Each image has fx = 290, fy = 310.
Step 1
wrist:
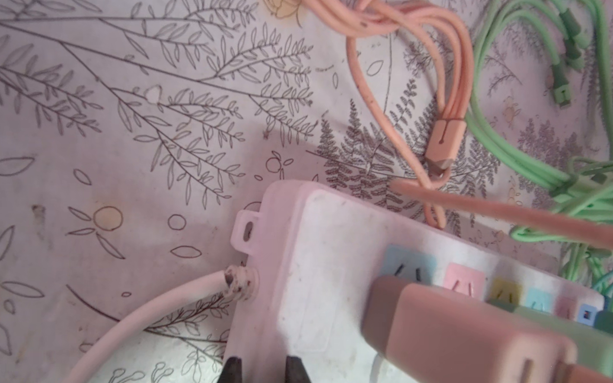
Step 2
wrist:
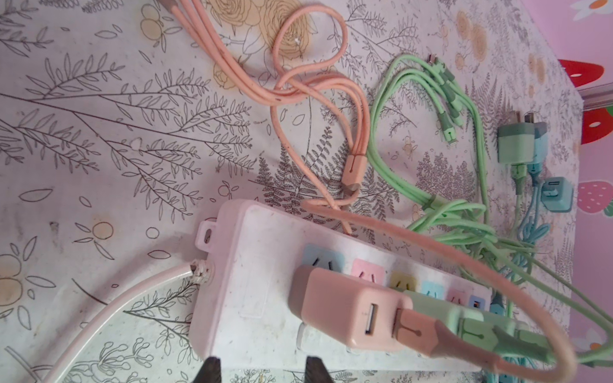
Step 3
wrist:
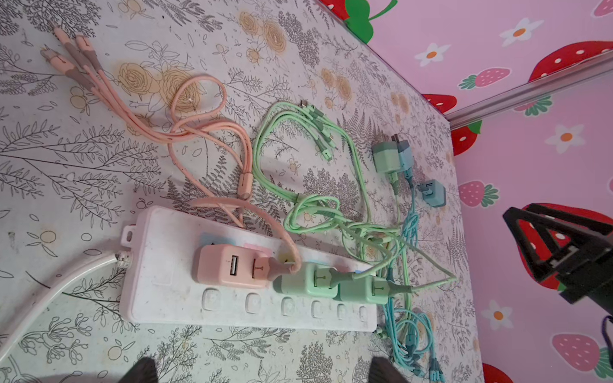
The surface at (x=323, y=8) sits 0.53 metres from the camera.
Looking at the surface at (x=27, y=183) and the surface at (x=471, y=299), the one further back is the surface at (x=471, y=299).
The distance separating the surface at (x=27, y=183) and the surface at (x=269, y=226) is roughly 0.21 metres.
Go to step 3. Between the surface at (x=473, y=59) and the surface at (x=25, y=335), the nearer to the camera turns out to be the surface at (x=25, y=335).
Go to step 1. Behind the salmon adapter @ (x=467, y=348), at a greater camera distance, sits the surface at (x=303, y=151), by 0.05 metres.
